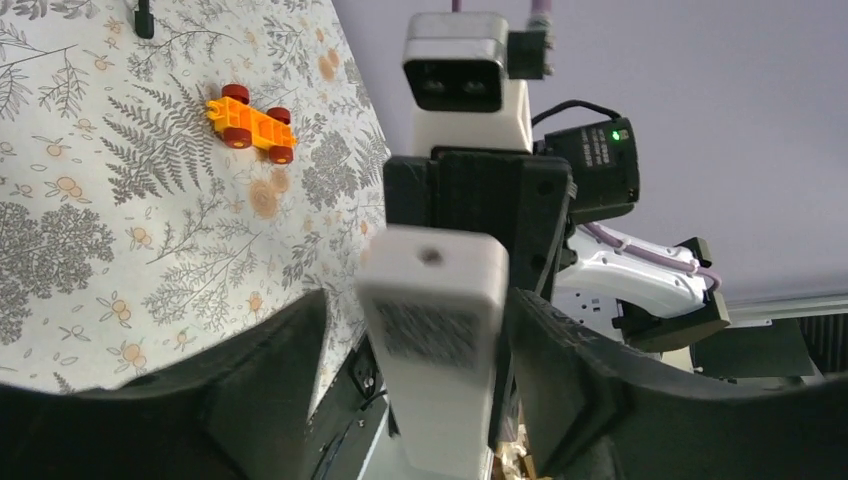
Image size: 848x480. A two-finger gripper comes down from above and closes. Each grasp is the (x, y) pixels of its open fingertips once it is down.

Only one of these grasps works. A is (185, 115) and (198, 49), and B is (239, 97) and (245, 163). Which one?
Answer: B

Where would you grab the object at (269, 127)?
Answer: [[253, 158], [261, 99]]

